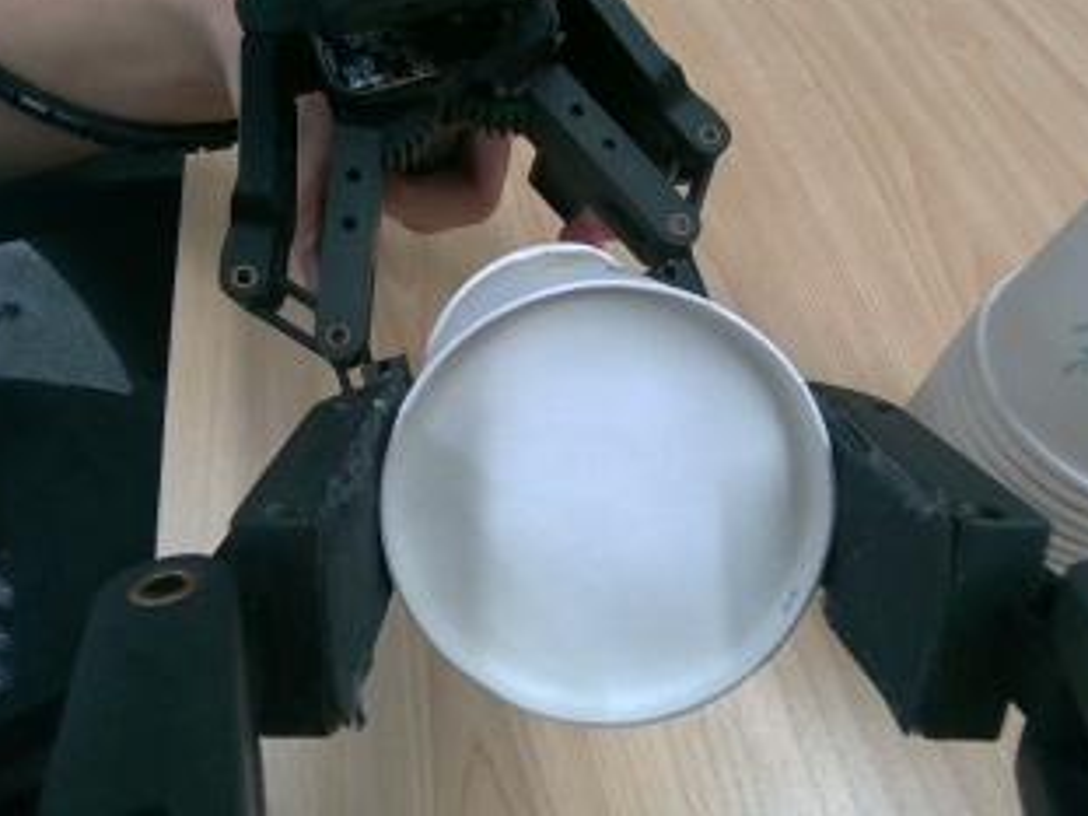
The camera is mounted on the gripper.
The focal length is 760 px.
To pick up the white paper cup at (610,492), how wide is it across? 5.2cm or so.
